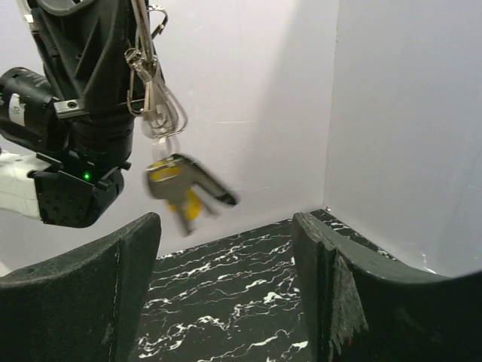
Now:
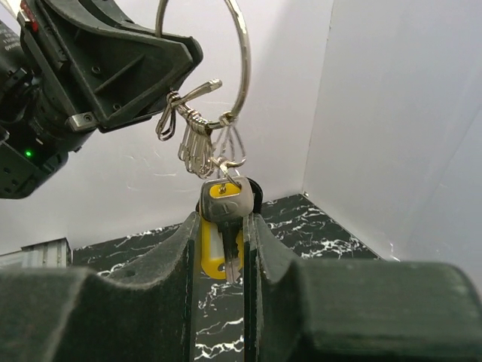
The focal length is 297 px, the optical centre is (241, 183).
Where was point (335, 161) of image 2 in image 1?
[355, 172]
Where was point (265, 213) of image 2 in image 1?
[286, 231]
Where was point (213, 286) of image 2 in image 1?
[236, 306]
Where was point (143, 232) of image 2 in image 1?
[164, 256]
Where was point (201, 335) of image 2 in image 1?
[226, 358]
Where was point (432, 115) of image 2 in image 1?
[451, 115]
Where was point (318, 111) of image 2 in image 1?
[332, 124]
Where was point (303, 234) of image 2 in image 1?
hidden
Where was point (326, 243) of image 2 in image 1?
hidden
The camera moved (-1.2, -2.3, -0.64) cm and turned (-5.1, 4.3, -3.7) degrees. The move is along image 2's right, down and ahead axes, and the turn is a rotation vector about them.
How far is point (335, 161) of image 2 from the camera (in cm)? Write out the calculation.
Match in image 1: (355, 172)
Lens distortion: small
Without the rotation = (355, 172) rotated by (5.1, -4.3, 3.7) degrees = (332, 153)
Disparity in y = 153 - 161 = -8 px, too small to triangulate
Depth by eye ≈ 88.7 cm
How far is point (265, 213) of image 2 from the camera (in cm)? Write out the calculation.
Match in image 1: (286, 231)
Lens distortion: small
Without the rotation = (286, 231) rotated by (5.1, -4.3, 3.7) degrees = (261, 206)
Disparity in y = 206 - 213 = -7 px, too small to triangulate
Depth by eye ≈ 90.2 cm
